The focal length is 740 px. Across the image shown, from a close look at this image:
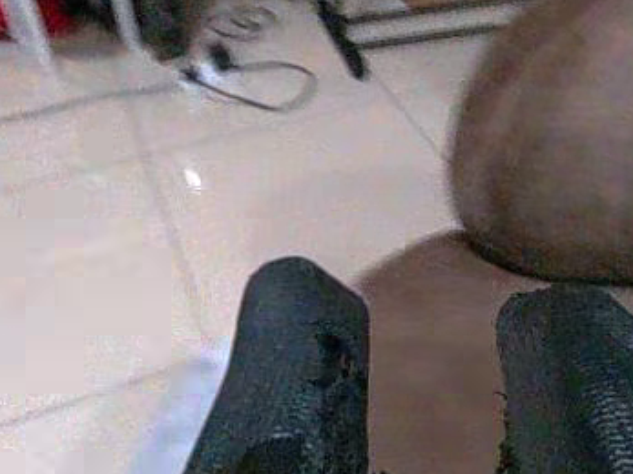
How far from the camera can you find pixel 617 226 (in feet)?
2.110

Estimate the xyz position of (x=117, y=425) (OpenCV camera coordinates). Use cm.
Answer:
(-27.1, 26.0, 104.8)

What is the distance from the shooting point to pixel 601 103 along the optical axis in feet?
1.961

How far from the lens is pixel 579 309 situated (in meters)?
0.082

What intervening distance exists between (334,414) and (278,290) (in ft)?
0.070

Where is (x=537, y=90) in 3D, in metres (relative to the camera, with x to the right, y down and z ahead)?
(0.185, -0.123, 0.609)

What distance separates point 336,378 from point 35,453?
106.2 cm

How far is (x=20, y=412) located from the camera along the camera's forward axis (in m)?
1.075

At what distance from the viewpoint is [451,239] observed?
759 mm

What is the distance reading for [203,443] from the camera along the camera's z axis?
6.8cm

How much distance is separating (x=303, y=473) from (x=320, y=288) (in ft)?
0.097

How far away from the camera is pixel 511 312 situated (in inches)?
3.73

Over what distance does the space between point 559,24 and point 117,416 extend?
2.573ft

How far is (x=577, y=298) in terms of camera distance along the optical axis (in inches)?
3.40

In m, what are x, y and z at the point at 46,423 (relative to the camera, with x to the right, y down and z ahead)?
(-0.370, 0.259, 1.059)

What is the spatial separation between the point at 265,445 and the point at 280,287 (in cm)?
2.7

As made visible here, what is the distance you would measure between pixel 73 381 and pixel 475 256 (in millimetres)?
663

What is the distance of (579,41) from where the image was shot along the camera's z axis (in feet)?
1.944
